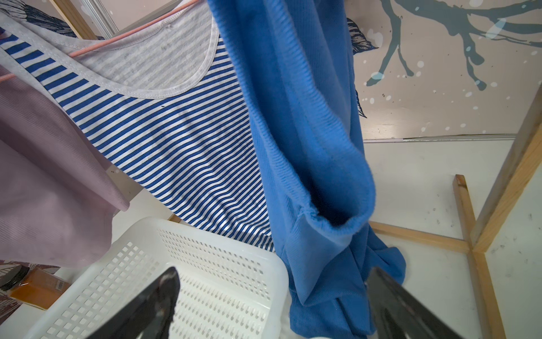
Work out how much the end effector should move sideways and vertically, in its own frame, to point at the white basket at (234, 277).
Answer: It's 0.064 m left and 0.207 m down.
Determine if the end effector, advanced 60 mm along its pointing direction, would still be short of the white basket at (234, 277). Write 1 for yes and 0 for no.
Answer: 1
